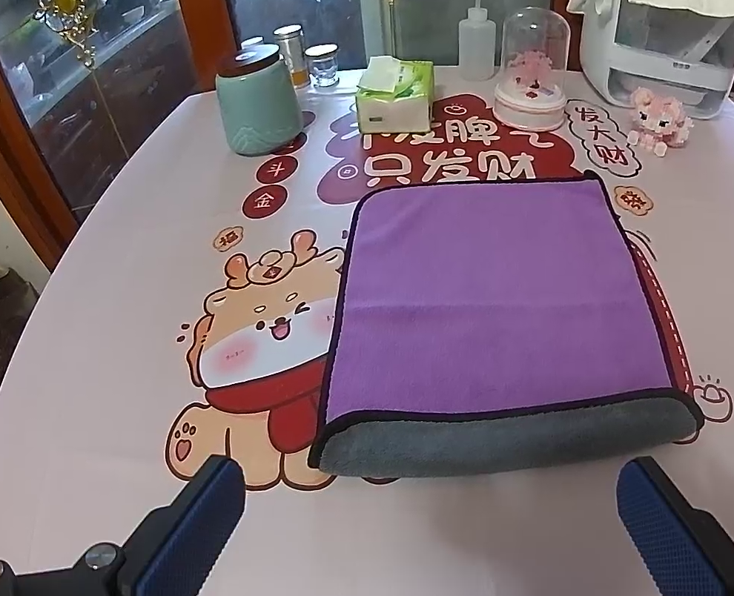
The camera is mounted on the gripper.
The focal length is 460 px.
1. What's the distance to the point at (648, 580) from the camera position?
A. 9 inches
B. 19 inches
A
2. Can you tell how far the point at (102, 164) is from the camera?
A. 15 inches
B. 29 inches
C. 56 inches
D. 8 inches
C
3. Straight-line distance, the point at (368, 552) to the point at (648, 580)?
A. 5 inches
B. 8 inches
C. 16 inches
D. 11 inches
B
4. Camera distance of the point at (558, 181)?
A. 11 inches
B. 19 inches
B
5. Determine whether the point at (268, 227) is located at a distance greater than 30 inches from the camera.
A. No
B. Yes
A
6. Which has the larger depth value, the point at (156, 390) or the point at (653, 453)?
A. the point at (156, 390)
B. the point at (653, 453)
A
7. i need the depth for the point at (368, 552)
A. 5 inches
B. 11 inches
C. 24 inches
D. 2 inches
B
